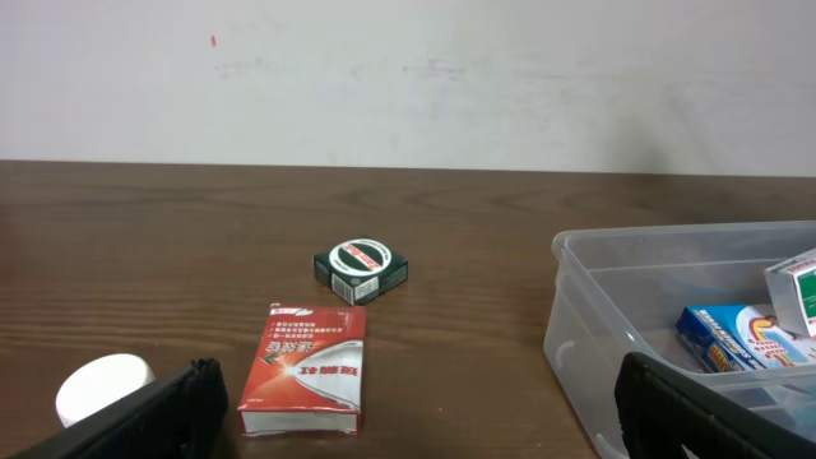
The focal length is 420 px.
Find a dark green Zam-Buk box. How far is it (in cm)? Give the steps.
Pixel: (361, 268)
Endpoints: (328, 285), (397, 252)
Apparent span = sqrt((397 - 328)^2 + (285 - 252)^2) = 76 px
Actual span ≈ 6.8 cm
Depth = focal length * actual span / apparent span = 420 * 6.8 / 76 = 37.6 cm
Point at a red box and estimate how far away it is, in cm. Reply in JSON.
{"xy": [301, 390], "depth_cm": 25.1}
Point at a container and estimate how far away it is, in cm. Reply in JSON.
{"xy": [639, 273], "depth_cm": 31.5}
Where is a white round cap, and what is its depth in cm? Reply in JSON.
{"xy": [117, 374], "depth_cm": 16.5}
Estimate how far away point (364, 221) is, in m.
0.484
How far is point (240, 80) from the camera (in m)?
0.548
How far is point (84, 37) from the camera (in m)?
0.514
